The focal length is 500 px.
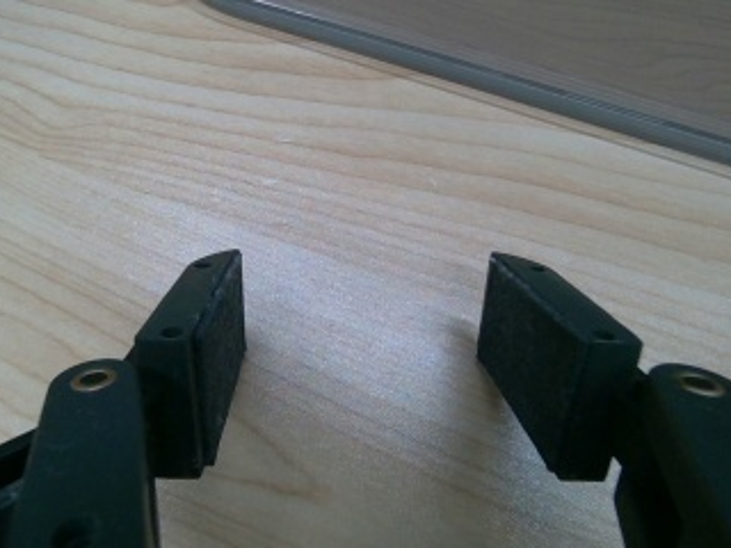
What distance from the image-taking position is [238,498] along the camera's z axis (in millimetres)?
90

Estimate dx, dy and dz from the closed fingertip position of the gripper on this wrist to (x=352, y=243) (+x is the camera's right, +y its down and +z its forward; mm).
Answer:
(-2, -14, 7)

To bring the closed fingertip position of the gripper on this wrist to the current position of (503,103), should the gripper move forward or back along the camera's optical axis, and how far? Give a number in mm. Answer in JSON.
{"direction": "forward", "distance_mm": 35}

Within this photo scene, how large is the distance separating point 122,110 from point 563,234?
12.4 cm

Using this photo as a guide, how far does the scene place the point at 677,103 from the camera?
0.15m

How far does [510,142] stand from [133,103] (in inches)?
4.23

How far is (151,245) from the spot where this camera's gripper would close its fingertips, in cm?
5.2

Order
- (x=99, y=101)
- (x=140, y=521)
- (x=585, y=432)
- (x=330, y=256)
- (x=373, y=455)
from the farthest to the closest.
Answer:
1. (x=99, y=101)
2. (x=330, y=256)
3. (x=373, y=455)
4. (x=585, y=432)
5. (x=140, y=521)

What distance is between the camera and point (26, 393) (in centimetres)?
9.6

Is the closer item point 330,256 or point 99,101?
point 330,256

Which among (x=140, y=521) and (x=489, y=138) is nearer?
(x=140, y=521)

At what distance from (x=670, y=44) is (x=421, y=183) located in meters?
0.10

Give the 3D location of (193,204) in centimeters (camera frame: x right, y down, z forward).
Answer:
(-4.4, -1.8, 12.2)

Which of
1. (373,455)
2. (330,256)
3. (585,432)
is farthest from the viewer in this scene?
(330,256)

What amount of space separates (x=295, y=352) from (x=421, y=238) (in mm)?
42

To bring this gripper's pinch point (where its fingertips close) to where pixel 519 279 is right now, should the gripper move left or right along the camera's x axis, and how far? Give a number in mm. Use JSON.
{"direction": "right", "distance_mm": 25}

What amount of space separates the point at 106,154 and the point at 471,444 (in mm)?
115

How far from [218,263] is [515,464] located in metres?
0.07

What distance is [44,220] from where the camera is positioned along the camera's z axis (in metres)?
0.12

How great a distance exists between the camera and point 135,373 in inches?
2.42

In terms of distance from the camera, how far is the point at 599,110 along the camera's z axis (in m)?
0.15

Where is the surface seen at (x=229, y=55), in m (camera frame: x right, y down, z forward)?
(-0.042, -0.068, 0.151)

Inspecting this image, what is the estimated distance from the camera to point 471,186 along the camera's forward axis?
131 millimetres

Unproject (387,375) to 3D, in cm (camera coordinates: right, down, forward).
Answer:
(0.4, 2.1, 10.4)

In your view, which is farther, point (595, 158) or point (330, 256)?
point (595, 158)

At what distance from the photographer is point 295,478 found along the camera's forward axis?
93 mm

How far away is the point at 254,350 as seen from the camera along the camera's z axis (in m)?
0.10
